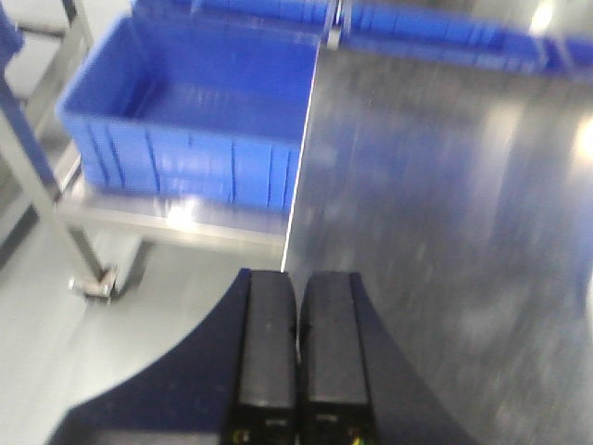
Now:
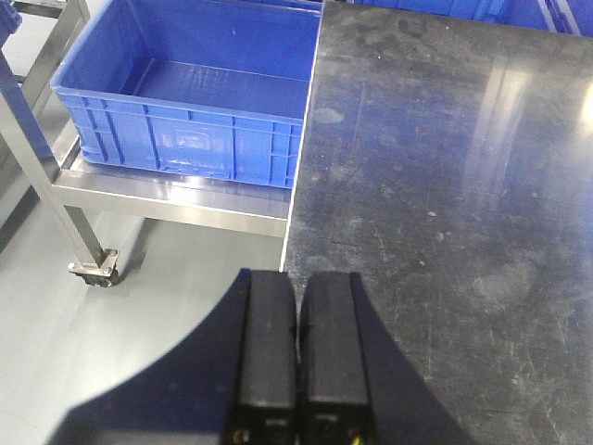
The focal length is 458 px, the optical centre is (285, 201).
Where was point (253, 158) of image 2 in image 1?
[252, 179]
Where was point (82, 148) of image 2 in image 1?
[84, 171]
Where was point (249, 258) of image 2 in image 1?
hidden
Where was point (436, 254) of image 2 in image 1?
[427, 288]
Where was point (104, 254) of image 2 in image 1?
[104, 271]
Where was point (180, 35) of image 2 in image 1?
[181, 59]
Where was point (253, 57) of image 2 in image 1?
[252, 80]
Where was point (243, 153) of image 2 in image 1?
[241, 174]
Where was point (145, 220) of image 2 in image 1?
[145, 238]
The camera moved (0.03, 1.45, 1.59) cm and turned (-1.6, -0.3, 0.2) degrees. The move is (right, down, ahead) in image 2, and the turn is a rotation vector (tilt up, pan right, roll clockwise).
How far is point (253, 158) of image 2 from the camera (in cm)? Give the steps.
Same point in image 1: (252, 179)
Lens distortion: small
With the camera's turn undone = (252, 179) rotated by (1.6, 0.3, -0.2) degrees = (254, 166)
Disparity in y = 166 − 158 = 8 px, too small to triangulate
Estimated depth ≈ 76.4 cm
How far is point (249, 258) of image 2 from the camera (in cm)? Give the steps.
Same point in image 1: hidden, so can't triangulate
Estimated depth ≈ 118.9 cm
